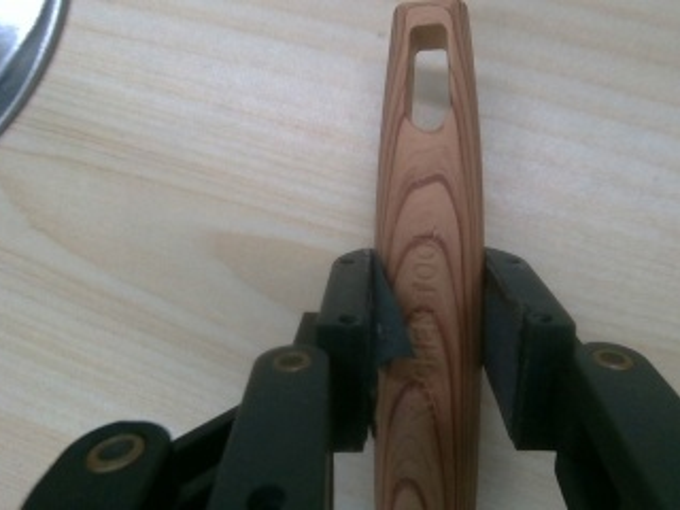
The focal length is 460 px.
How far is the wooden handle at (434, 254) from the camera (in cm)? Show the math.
Actual size ≈ 2.1 cm
Endpoints: (378, 254), (482, 255)
Apparent size = √((482 - 378)² + (255 - 254)²) = 104 px
Distance = focal length · actual size / apparent size = 460 · 2.1 / 104 = 9.3 cm
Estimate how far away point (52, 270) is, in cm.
13.9
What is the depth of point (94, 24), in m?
0.134
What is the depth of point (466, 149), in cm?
8.7
